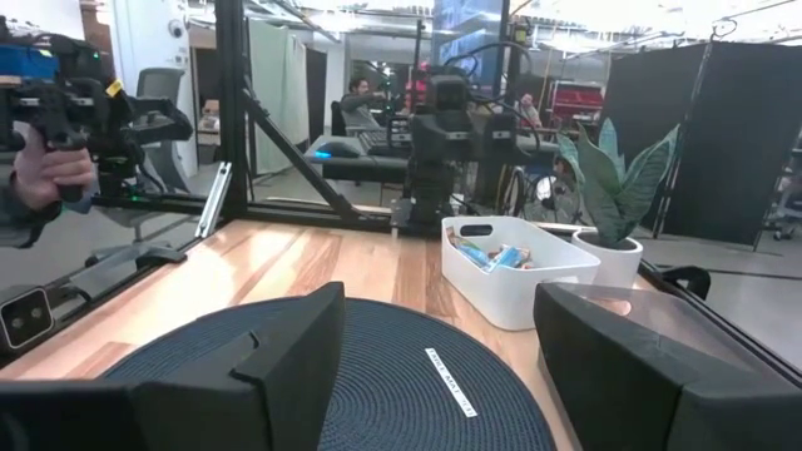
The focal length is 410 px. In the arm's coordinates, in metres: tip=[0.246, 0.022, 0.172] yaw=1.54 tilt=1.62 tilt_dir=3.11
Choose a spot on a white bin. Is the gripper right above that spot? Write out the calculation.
White bin: pixel (499, 290)
Where the gripper would land: below the image
Error right in the image ≈ 0.120 m
Error up in the image ≈ 0.327 m
Image right, in the arm's axes = (cos(yaw), sin(yaw)) = (cos(1.54), sin(1.54)) = (0.031, 1.000)
Image up, in the arm's axes = (-sin(yaw), cos(yaw)) = (-1.000, 0.031)
Move = error right · image right + error up · image up = 0.120 · (0.031, 1.000) + 0.327 · (-1.000, 0.031) = (-0.323, 0.130) m
Target = tip + move = (0.246, 0.022) + (-0.323, 0.130) = (-0.077, 0.152) m
Length of the move = √((-0.323)² + 0.130²) = 0.348 m
Lined up (within 0.02 m)? 0.348 ≥ 0.02, so no
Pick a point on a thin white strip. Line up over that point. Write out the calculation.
Thin white strip: pixel (441, 368)
Where the gripper would land: below the image
Error right in the image ≈ 0.052 m
Error up in the image ≈ 0.234 m
Image right, in the arm's axes = (cos(yaw), sin(yaw)) = (cos(1.54), sin(1.54)) = (0.031, 1.000)
Image up, in the arm's axes = (-sin(yaw), cos(yaw)) = (-1.000, 0.031)
Move = error right · image right + error up · image up = 0.052 · (0.031, 1.000) + 0.234 · (-1.000, 0.031) = (-0.232, 0.059) m
Target = tip + move = (0.246, 0.022) + (-0.232, 0.059) = (0.014, 0.081) m
Length of the move = √((-0.232)² + 0.059²) = 0.239 m
Lined up already (within 0.02 m)? 0.239 ≥ 0.02, so no
